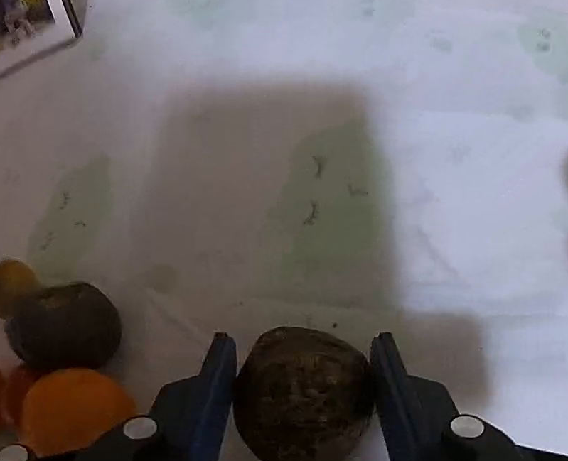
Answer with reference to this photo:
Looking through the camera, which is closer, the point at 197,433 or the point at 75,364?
the point at 197,433

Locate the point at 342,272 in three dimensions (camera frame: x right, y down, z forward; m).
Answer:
(0.020, 0.014, 0.149)

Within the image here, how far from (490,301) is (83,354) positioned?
0.451ft

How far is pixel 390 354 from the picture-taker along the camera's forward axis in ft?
0.351

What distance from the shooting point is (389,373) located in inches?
3.90

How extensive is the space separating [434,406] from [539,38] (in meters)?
0.217

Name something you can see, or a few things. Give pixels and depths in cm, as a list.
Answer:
- dark brown round fruit [302, 400]: 10.4 cm

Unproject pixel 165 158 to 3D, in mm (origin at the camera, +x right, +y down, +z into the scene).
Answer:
(-54, -33, 193)

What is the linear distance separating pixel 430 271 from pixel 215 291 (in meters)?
0.075

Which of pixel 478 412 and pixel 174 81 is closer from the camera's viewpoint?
pixel 478 412

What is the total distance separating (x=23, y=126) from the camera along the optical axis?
23.8cm

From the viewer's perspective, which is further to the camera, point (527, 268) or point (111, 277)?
point (111, 277)

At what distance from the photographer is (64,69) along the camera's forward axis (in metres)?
0.263

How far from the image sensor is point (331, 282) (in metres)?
0.148

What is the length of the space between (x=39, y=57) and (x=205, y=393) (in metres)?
0.312

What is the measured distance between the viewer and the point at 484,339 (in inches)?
4.99

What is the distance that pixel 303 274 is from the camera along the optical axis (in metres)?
0.151

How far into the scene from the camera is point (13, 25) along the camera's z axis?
0.870 ft
